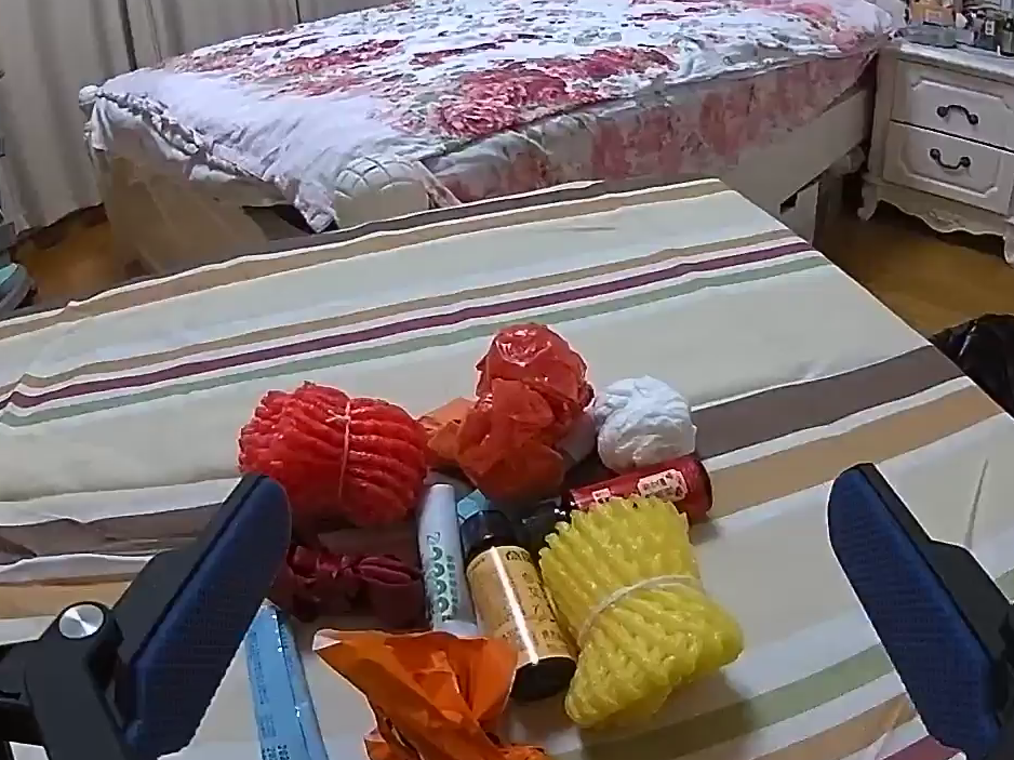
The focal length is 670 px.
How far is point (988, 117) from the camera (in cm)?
151.1
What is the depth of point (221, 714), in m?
0.17
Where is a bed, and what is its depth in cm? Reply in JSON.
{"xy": [504, 76], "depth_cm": 89.5}
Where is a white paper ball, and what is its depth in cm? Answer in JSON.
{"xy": [644, 422], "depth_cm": 24.9}
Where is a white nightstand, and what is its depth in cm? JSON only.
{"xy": [958, 130], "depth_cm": 158.5}
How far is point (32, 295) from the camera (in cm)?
184.0
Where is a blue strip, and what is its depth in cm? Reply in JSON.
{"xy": [293, 725], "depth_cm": 17.1}
